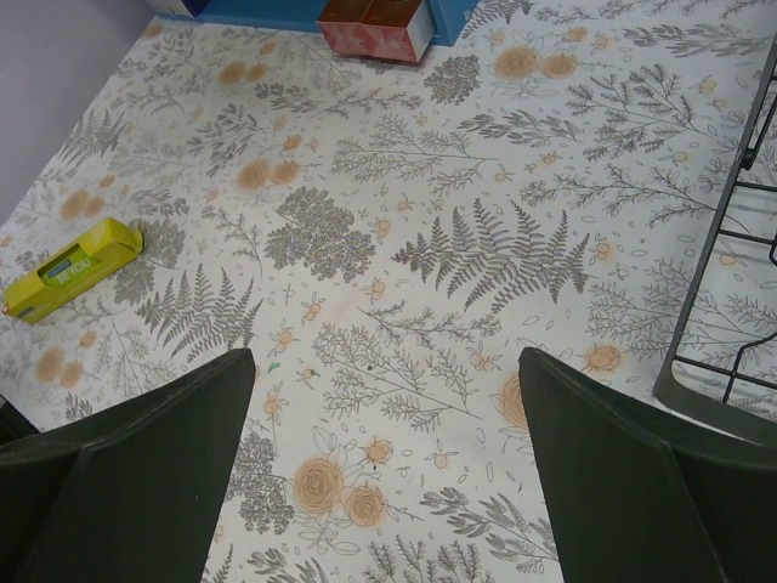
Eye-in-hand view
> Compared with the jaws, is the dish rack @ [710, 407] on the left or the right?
Right.
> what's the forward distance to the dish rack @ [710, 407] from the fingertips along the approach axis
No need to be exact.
Approximately 1in.
